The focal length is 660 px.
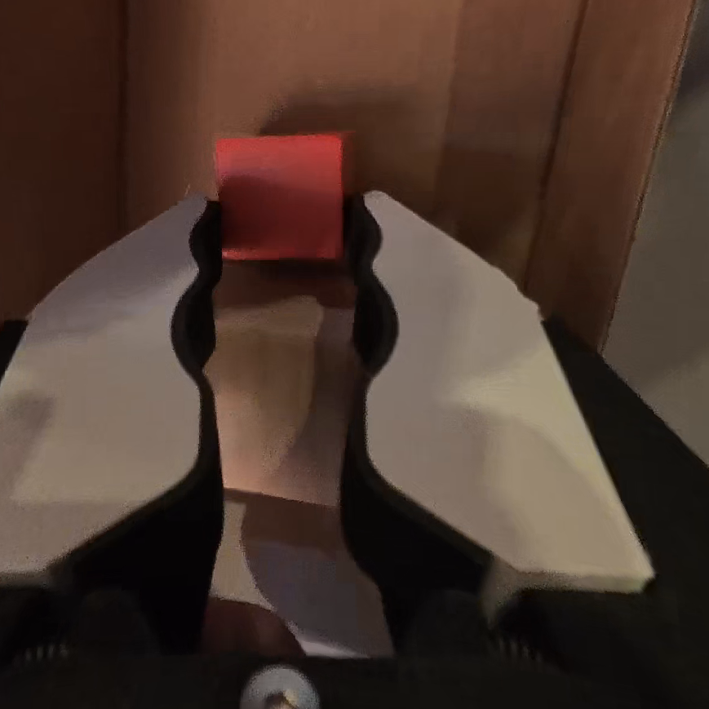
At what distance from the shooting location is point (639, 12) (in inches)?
4.17

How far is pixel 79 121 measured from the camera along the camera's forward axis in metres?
0.128

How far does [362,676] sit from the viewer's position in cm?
5.6

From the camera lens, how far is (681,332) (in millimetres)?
164

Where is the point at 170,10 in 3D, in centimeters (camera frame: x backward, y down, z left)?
(-13.8, -8.1, 4.4)

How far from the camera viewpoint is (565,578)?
6.8 cm

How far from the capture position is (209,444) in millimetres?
75

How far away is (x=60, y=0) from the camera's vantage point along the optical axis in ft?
0.368

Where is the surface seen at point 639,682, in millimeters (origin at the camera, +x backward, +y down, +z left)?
(-62, 26, -22)

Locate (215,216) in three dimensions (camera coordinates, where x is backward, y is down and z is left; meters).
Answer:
(-0.114, -0.026, 0.026)

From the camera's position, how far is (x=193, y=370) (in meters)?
0.098

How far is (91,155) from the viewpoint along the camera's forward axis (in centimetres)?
13.7
